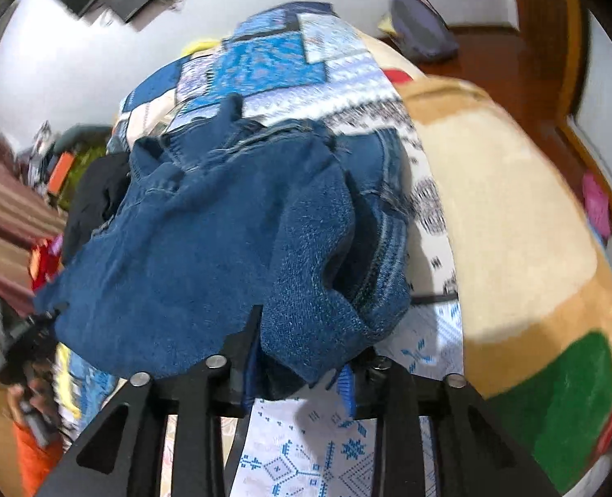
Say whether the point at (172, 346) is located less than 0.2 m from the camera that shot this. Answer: yes
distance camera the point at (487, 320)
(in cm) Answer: Its depth is about 10.3 cm.
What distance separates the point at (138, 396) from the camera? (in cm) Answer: The camera is 5.3 cm from the point at (138, 396).
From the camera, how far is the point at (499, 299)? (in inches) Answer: 4.2 in, roughly.
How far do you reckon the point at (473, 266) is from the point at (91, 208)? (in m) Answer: Looks like 0.538 m.
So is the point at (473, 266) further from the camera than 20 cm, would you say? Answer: no
